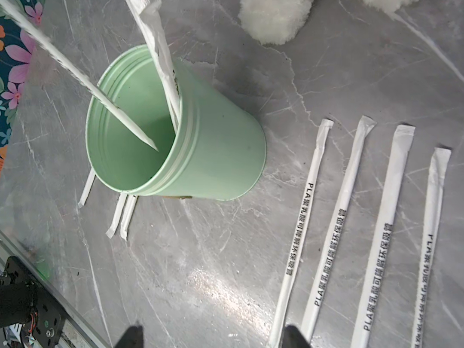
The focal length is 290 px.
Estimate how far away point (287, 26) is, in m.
0.292
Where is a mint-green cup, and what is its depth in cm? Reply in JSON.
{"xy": [208, 161], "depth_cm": 23.2}
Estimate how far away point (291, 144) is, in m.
0.309
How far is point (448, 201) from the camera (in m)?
0.236
